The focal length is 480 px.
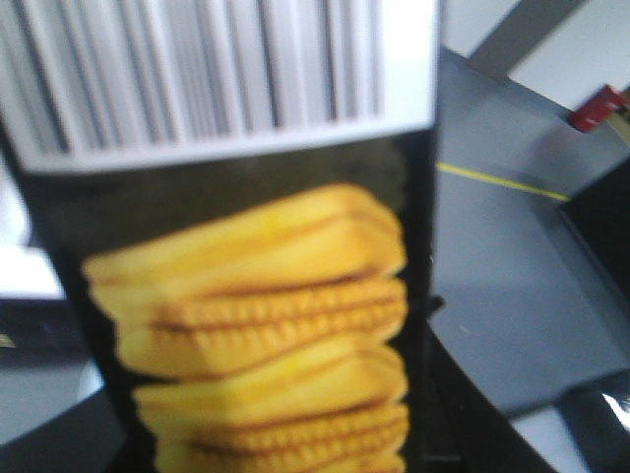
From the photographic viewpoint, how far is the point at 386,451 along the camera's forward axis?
0.068m

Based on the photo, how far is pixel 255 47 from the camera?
50 millimetres

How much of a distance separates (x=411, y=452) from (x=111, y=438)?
4.3 centimetres

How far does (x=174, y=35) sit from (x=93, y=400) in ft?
0.198

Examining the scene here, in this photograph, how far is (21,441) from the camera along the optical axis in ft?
0.227

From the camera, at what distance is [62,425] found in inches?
2.90

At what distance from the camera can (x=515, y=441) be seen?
6.9 centimetres

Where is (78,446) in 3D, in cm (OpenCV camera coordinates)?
(-3.1, 3.2, 6.8)

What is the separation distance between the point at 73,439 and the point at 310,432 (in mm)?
35

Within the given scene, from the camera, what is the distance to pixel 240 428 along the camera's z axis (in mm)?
60

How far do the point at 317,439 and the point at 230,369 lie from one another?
0.63 inches

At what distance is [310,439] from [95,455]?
0.029 meters

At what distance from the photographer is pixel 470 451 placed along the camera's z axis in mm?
67

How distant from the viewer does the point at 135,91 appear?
1.91 inches

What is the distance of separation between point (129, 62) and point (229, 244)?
0.84 inches

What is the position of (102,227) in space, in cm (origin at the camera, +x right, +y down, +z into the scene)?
(-2.2, 0.1, 5.3)

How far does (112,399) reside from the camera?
0.063 meters

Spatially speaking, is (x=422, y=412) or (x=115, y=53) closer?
(x=115, y=53)

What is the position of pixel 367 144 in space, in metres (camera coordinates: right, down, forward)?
(0.007, -0.008, 0.053)
